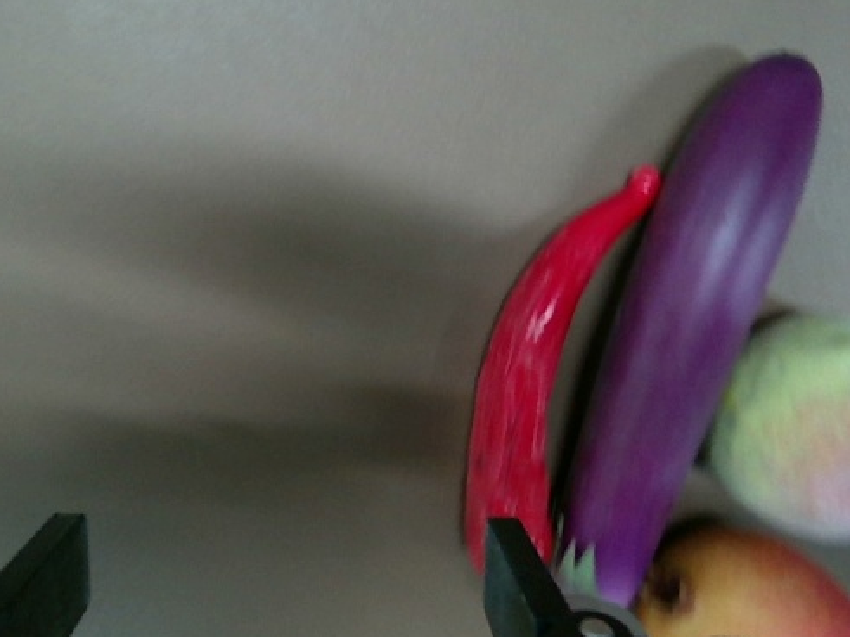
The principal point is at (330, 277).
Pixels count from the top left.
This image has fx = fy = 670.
Locate the chili pepper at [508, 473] in 3D relative to the camera. Output x, y, z in centimetres, where the axes are x right, y up, z backward.
(6.3, -7.0, -23.8)
Tell me the coordinates of the eggplant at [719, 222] in the camera's frame of reference, where the axes are x right, y up, z backward, in centimetres.
(11.6, 1.6, -19.8)
